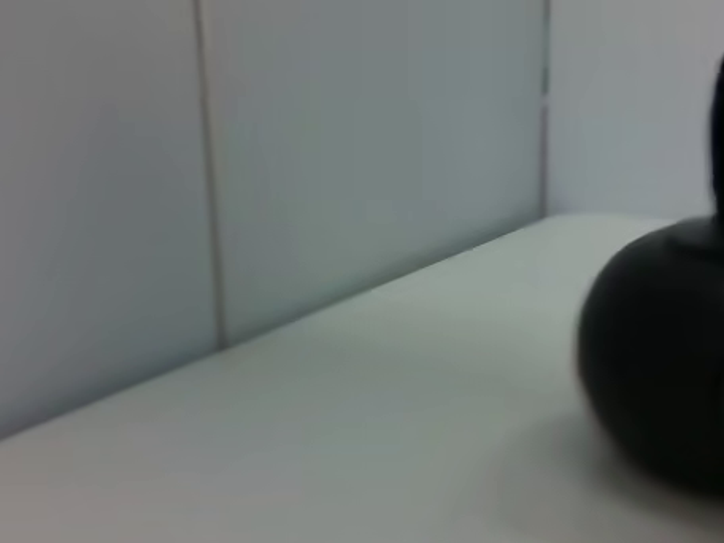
> Find the depth of pixel column 667, row 461.
a. 23.5 inches b. 13.7 inches
b. 13.7 inches
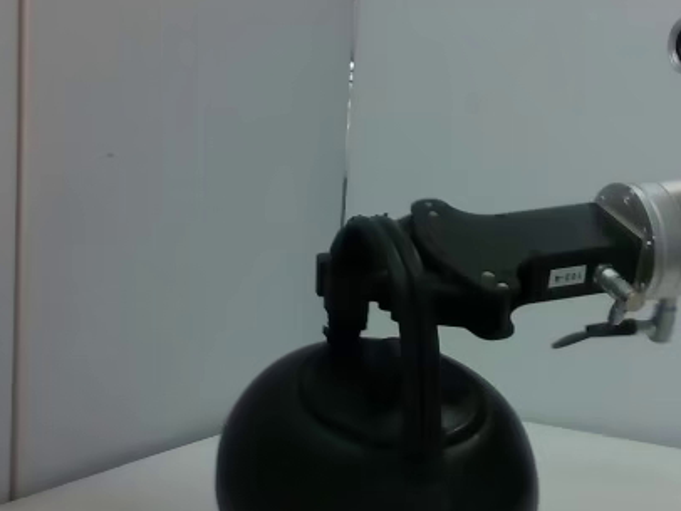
> Find the depth of pixel column 571, row 149.
a. 293.5 inches b. 33.5 inches c. 69.0 inches d. 142.4 inches
b. 33.5 inches
